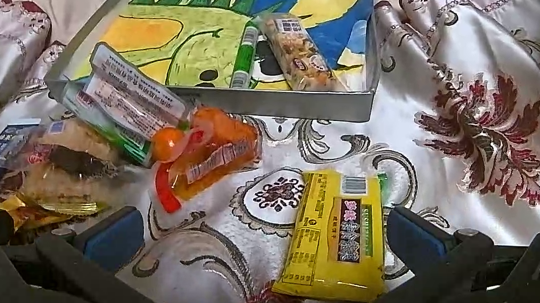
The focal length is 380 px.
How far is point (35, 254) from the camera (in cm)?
7.5
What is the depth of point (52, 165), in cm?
26.2
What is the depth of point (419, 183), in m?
0.240
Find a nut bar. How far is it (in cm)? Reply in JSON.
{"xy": [301, 59], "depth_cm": 34.2}
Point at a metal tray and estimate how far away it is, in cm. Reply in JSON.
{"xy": [311, 107], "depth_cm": 32.2}
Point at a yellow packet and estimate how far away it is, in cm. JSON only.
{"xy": [337, 236], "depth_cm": 19.2}
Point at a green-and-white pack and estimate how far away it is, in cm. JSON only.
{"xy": [130, 100], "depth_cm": 29.2}
